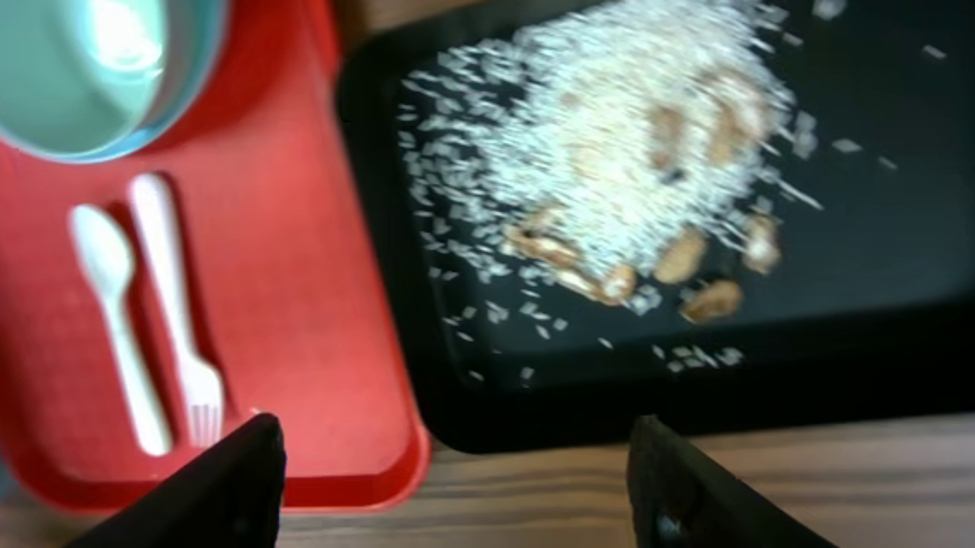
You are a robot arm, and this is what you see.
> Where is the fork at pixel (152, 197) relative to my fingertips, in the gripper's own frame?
6.3 in left, 1.2 in down, 7.9 in forward
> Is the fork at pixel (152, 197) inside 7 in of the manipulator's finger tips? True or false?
false
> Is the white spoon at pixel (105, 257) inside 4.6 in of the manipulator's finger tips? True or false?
false
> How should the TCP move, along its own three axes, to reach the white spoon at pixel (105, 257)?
7.6 in left, 2.6 in down, 7.9 in forward
